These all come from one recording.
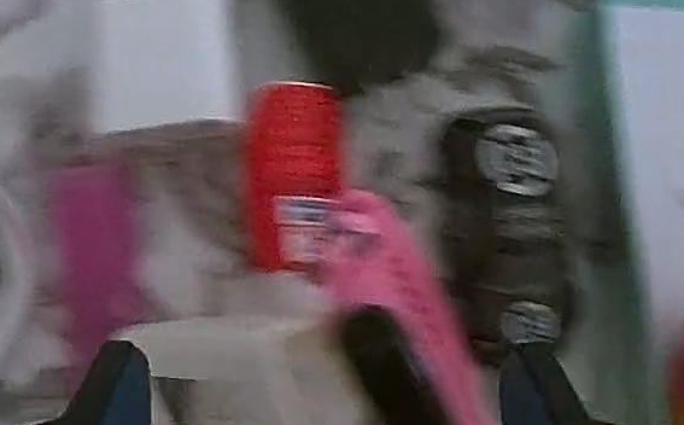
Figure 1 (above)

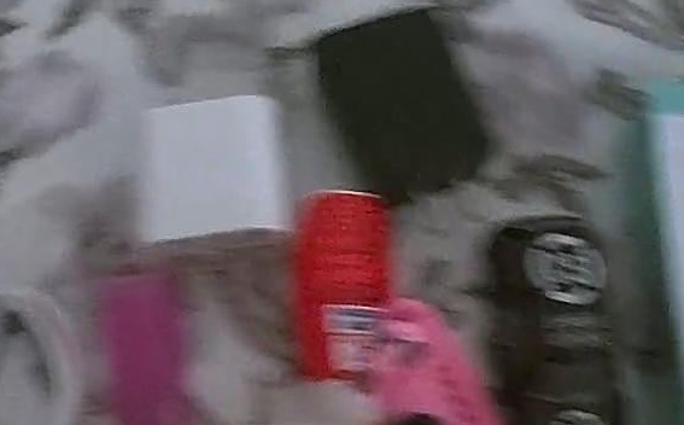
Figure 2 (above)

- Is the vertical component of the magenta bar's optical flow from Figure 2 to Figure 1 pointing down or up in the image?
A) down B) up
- B) up
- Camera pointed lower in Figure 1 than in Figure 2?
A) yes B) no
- A) yes
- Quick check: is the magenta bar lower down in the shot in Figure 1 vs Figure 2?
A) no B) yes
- A) no
